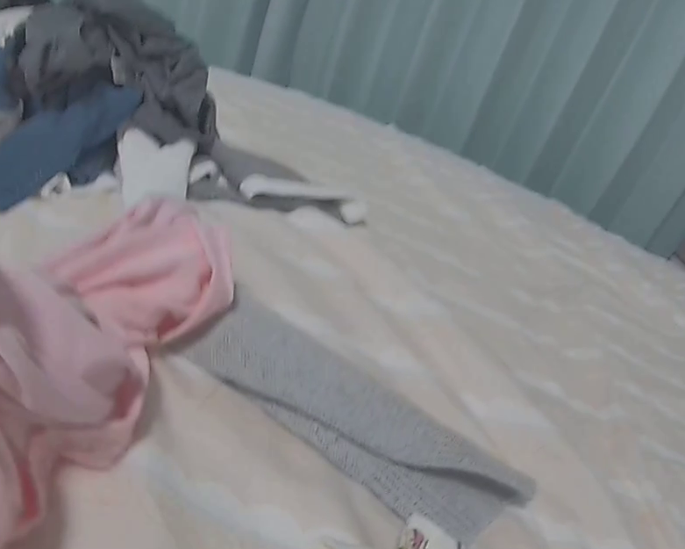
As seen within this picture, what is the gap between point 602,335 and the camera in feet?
1.51

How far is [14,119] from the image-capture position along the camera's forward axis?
0.38 meters

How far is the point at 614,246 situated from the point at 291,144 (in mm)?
646

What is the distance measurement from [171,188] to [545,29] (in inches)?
43.50

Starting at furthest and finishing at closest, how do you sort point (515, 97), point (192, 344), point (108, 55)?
point (515, 97)
point (108, 55)
point (192, 344)

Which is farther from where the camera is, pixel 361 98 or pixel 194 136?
pixel 361 98

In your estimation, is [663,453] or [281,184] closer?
[663,453]

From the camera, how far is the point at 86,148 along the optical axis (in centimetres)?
39.7

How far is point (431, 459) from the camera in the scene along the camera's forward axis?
0.22 m

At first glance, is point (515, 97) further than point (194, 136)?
Yes

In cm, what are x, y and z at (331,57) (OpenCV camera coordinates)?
(-3.6, -60.4, 127.1)

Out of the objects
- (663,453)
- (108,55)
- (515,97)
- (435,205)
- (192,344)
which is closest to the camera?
(192,344)

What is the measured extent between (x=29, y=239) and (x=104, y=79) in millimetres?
165

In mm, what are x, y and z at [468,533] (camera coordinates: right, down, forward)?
(62, 126, 193)

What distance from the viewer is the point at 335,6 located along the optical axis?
121.3cm

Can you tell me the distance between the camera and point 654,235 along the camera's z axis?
4.121ft

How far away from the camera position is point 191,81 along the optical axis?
1.481ft

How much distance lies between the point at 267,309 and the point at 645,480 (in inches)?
11.66

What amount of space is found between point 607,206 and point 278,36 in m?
1.03

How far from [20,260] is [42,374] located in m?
0.20

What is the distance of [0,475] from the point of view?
0.389 feet

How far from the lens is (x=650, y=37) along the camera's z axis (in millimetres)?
1018

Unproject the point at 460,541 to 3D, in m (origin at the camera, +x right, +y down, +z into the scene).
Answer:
(0.057, 0.127, 0.188)
